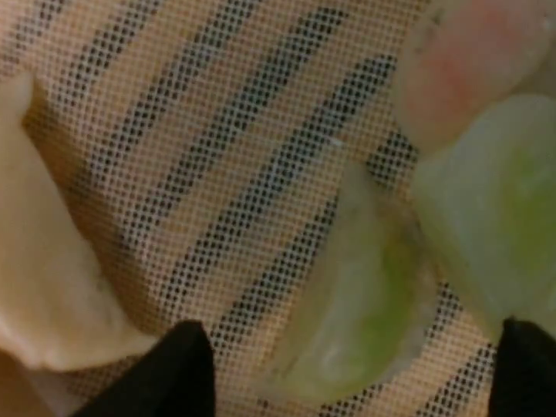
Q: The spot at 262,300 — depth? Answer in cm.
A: 14.2
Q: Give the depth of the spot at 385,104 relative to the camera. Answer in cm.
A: 13.3
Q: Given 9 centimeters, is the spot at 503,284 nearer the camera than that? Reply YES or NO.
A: NO
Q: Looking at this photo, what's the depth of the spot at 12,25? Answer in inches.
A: 5.6
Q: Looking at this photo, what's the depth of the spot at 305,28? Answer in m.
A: 0.133
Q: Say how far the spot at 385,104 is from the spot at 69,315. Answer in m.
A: 0.070
